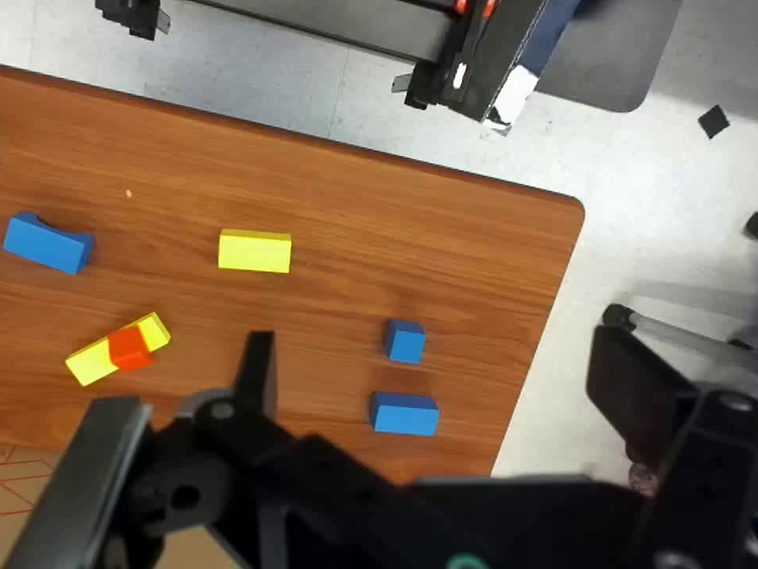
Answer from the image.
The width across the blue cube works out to 0.04m.
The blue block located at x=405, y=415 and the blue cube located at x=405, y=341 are 0.07m apart.
